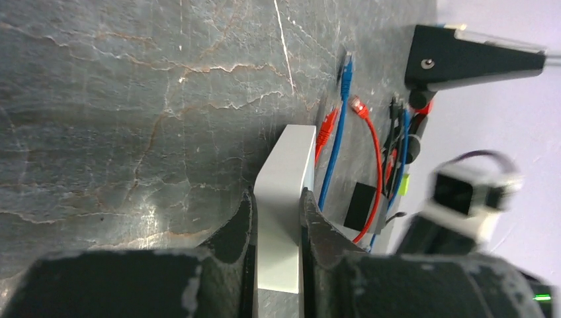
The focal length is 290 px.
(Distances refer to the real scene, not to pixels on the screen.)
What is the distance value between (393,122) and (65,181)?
0.450 metres

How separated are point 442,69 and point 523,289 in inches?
21.97

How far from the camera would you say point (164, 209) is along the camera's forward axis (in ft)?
0.469

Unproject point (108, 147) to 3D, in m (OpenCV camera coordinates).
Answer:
(-0.071, -0.005, 0.114)

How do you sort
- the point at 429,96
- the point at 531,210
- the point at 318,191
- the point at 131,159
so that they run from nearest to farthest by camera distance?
the point at 131,159 < the point at 318,191 < the point at 429,96 < the point at 531,210

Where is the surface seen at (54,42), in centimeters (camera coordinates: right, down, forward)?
(-7.5, -3.8, 9.2)

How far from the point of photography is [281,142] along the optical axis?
0.175 meters

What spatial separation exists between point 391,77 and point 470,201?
9.97 inches

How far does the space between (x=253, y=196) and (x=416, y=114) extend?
26.32 inches

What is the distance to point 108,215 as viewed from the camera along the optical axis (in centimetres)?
11.9

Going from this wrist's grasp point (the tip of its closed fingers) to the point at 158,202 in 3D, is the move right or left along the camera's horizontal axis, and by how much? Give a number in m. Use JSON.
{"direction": "left", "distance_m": 0.060}

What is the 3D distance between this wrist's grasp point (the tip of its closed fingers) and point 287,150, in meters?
0.028

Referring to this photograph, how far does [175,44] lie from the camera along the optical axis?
129 mm

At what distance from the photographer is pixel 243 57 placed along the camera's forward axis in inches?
6.56

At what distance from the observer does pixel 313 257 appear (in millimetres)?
67

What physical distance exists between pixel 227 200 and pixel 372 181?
0.365 meters

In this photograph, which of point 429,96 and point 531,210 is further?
point 531,210

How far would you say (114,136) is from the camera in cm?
11.5

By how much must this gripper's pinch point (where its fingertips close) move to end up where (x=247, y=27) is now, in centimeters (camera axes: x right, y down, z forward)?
(-1.9, -9.5, 1.5)

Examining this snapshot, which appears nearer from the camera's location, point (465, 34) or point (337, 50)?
point (337, 50)

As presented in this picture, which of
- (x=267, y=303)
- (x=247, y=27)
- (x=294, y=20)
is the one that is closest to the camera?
(x=247, y=27)

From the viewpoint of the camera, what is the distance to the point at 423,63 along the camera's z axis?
508mm

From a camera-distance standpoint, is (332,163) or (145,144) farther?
(332,163)

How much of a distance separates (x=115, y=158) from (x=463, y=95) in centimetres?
92.7

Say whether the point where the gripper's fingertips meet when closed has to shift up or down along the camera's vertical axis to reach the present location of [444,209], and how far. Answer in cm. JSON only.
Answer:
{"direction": "down", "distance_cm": 2.9}

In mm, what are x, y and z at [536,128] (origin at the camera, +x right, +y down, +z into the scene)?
(640, -80, 724)

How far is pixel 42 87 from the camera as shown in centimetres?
9.2
